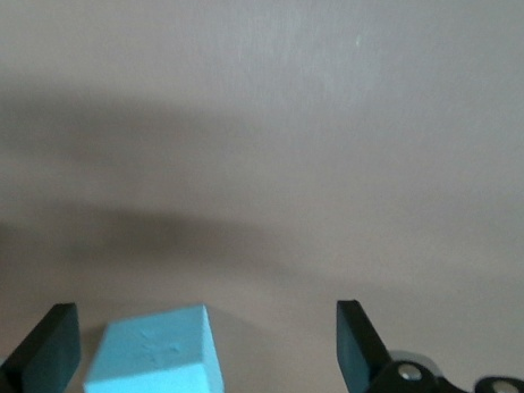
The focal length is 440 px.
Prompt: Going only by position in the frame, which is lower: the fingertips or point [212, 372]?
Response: point [212, 372]

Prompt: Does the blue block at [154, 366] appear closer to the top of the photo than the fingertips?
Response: no

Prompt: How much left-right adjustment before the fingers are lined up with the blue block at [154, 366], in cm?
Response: 3.1 left

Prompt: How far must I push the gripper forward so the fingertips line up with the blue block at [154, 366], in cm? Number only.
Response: 5.2

